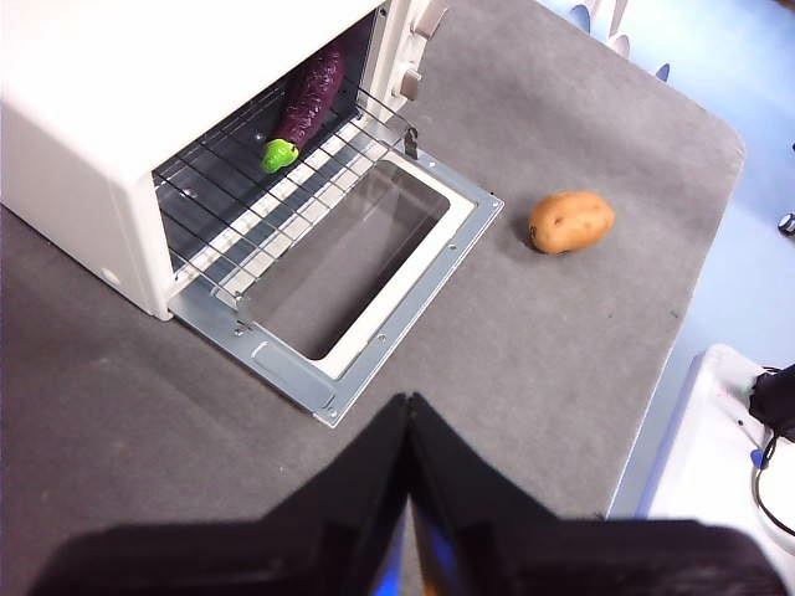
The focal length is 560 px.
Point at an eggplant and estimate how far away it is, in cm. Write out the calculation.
Position in the image: (318, 77)
Edge pixels: (286, 99), (324, 116)
Size in the image = sqrt((324 - 286)^2 + (116 - 99)^2) = 42 px
Real size ≈ 3.7 cm
Distance from the camera = focal length * real size / size in the image = 560 * 3.7 / 42 = 49.3 cm
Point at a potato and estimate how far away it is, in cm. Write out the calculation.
Position in the image: (569, 220)
Edge pixels: (530, 226), (614, 212)
Size in the image = sqrt((614 - 530)^2 + (226 - 212)^2) = 85 px
Real size ≈ 9.0 cm
Distance from the camera = focal length * real size / size in the image = 560 * 9.0 / 85 = 59.3 cm
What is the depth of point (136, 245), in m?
0.352
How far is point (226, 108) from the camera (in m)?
0.335
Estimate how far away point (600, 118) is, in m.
0.743
